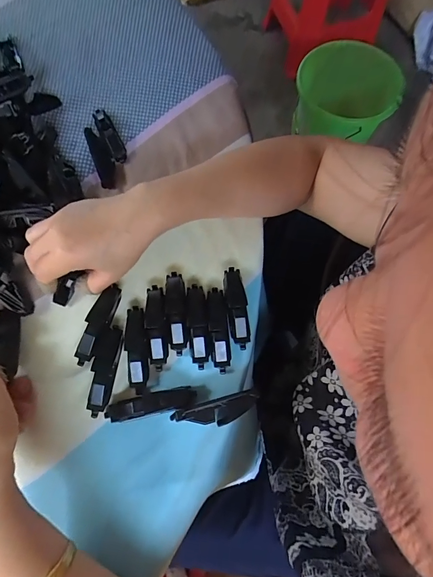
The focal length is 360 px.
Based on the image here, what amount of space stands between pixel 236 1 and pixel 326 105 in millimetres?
794

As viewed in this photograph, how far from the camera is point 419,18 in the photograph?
1.57 m

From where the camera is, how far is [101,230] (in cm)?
29.9

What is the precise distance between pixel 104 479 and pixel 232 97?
437mm

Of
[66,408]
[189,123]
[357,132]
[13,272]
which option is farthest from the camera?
[357,132]

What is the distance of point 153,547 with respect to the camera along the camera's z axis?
29.4 centimetres

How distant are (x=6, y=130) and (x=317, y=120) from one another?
97.7 cm

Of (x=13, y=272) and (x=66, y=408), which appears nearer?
(x=66, y=408)

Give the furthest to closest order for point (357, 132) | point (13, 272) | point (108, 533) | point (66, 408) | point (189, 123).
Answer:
point (357, 132)
point (189, 123)
point (13, 272)
point (66, 408)
point (108, 533)

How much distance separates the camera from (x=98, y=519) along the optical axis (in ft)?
0.96

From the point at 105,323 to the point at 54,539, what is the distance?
0.17 m

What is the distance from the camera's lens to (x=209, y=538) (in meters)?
0.53

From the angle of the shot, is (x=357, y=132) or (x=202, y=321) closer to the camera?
(x=202, y=321)

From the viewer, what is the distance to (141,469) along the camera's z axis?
1.011 feet

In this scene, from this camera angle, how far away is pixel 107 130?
40.6 cm

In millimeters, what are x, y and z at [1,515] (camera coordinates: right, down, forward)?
(-142, 150, 235)

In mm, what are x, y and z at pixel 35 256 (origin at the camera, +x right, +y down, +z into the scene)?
(-163, -29, 321)

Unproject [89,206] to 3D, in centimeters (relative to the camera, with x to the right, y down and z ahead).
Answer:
(-11.3, -7.3, 31.8)

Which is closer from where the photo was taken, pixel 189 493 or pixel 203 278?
pixel 189 493

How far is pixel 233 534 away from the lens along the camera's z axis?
1.743 feet

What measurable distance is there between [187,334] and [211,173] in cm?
15.3

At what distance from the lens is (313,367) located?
0.42 metres

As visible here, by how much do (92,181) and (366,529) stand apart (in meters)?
0.40
